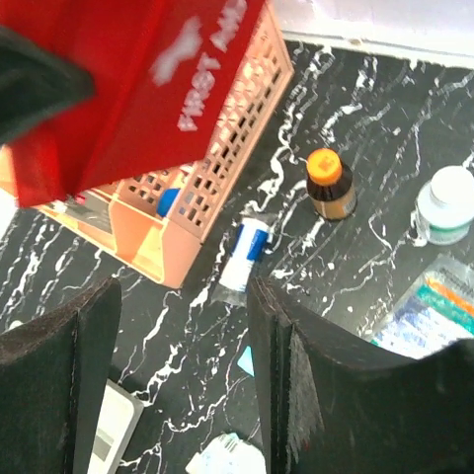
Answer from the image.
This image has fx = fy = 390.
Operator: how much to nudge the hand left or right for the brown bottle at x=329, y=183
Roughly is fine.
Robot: Close to 12 cm to the right.
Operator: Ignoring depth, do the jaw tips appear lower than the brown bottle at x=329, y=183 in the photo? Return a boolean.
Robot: True.
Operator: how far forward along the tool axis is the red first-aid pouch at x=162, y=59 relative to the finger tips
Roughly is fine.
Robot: Something like 10 cm.
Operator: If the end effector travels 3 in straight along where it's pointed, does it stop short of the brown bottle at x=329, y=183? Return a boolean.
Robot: True
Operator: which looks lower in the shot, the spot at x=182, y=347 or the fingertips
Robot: In the shot, the spot at x=182, y=347 appears lower than the fingertips.
